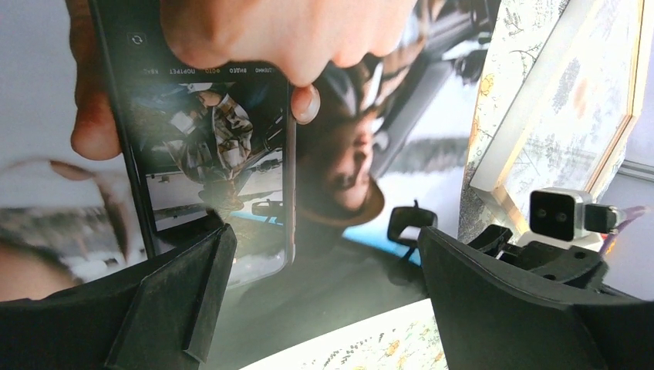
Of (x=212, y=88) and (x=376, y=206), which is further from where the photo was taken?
(x=376, y=206)

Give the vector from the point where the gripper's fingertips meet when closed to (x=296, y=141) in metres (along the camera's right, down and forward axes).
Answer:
(-0.013, -0.041, 0.007)

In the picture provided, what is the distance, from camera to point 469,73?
0.750ft

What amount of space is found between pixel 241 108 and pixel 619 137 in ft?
2.412

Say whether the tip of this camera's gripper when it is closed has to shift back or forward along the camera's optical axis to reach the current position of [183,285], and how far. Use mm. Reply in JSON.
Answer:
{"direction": "back", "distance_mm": 49}

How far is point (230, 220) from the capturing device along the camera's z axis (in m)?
0.149

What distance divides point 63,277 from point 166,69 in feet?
0.263

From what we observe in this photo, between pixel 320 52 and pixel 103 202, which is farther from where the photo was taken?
pixel 320 52

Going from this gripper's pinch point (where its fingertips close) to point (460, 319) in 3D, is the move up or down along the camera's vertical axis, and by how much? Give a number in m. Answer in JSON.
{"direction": "down", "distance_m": 0.021}

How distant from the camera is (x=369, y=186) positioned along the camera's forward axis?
7.96 inches

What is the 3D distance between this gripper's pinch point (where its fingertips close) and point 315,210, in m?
0.032

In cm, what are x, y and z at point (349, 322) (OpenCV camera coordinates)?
(1.6, 9.9, 24.3)

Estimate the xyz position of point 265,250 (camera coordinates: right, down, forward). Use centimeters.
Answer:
(-3.2, 3.1, 16.7)

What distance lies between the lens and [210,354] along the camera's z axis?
0.552ft

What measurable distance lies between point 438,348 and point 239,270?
342 millimetres

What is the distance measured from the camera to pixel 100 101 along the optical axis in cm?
10.3

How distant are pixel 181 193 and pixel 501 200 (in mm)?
279

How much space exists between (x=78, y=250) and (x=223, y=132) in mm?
65

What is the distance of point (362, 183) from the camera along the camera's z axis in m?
0.197

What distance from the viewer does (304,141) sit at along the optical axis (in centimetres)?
15.9

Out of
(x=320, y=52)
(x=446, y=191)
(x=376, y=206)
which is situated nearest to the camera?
(x=320, y=52)

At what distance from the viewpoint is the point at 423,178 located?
0.776 ft

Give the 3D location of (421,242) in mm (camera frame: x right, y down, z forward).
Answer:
(41, 24, 145)

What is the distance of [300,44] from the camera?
0.140 metres

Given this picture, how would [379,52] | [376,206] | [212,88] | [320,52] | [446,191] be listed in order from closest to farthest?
[212,88] → [320,52] → [379,52] → [376,206] → [446,191]

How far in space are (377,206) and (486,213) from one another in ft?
0.628

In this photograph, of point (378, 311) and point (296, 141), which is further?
point (378, 311)
